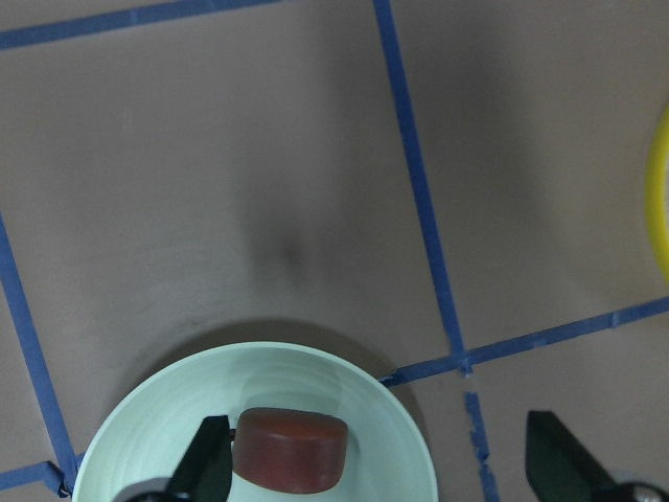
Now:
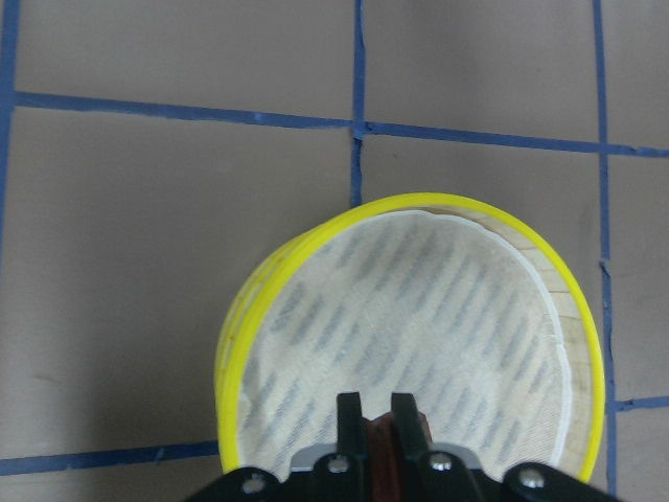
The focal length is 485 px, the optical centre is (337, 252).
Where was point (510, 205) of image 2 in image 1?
out of view
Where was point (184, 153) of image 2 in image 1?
out of view
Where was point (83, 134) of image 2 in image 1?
out of view
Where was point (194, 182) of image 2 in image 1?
[591, 20]
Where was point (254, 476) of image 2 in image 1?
on the gripper
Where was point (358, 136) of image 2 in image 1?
out of view
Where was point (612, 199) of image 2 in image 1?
out of view
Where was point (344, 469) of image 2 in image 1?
on the gripper
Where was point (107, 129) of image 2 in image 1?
out of view
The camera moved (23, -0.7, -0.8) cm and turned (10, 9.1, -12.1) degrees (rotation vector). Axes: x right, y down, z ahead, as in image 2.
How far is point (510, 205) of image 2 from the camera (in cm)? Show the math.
In image 1: out of view, so can't triangulate
Estimated depth ≈ 42.3 cm
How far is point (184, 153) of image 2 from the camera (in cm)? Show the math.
In image 1: out of view, so can't triangulate
Estimated depth ≈ 34.9 cm
